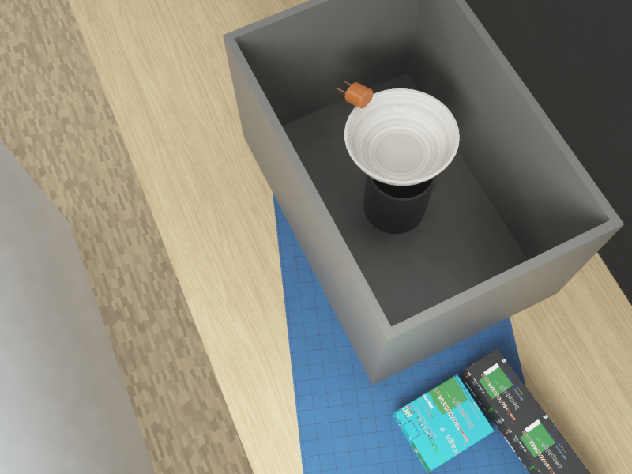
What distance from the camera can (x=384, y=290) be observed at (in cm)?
90.4

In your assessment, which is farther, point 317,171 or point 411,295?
point 317,171

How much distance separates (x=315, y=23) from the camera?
0.83 m

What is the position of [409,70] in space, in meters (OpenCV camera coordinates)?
(0.132, -0.234, 1.015)

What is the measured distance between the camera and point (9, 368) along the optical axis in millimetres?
986

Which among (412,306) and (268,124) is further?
(412,306)

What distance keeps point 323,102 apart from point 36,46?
1.46 meters

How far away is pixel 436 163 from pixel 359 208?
0.15 metres

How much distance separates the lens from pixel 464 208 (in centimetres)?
94.5

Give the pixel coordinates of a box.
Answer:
(442, 423)

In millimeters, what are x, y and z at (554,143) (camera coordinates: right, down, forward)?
(243, -96, 737)

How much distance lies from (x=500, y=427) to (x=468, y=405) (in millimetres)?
48

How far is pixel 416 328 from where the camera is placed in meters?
0.67

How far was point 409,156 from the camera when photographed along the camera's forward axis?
0.85m

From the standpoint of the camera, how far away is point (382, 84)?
1019 mm

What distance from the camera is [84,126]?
2027 millimetres

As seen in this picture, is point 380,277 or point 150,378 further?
point 150,378

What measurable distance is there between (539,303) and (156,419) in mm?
1110
